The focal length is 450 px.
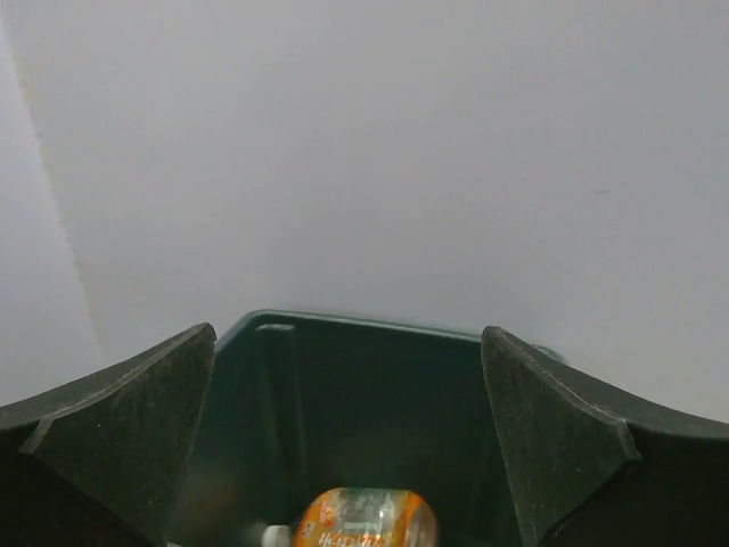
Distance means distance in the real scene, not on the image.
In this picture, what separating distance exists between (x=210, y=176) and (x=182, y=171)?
0.101ft

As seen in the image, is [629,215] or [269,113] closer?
[629,215]

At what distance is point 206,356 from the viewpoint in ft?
0.466

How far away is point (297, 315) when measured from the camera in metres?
0.465

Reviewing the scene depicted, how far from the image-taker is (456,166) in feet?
1.265

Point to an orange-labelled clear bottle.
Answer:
[367, 519]

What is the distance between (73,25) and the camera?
413 mm

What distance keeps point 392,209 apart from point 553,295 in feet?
0.545

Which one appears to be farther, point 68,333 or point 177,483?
point 68,333

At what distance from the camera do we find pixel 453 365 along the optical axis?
0.439m

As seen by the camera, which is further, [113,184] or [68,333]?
[68,333]

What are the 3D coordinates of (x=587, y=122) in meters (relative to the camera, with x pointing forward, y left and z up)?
(0.345, -0.171, 0.122)

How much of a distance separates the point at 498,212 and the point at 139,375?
13.60 inches

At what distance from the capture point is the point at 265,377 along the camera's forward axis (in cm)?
46.7

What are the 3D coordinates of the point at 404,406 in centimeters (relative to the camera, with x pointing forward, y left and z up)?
(47.1, -3.9, -13.4)

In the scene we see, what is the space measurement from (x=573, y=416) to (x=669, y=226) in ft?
1.145

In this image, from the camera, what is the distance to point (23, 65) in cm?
44.1

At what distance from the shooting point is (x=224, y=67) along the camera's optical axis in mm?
397
